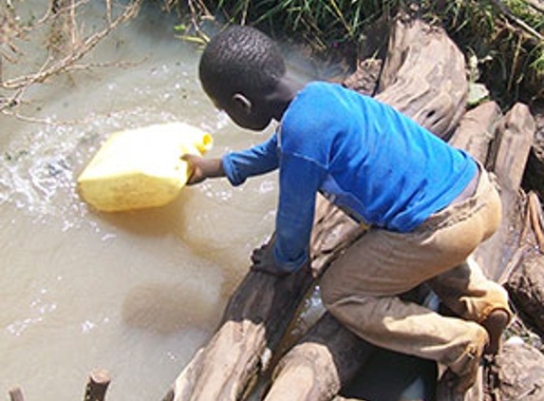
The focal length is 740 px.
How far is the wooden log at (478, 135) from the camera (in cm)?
403.1
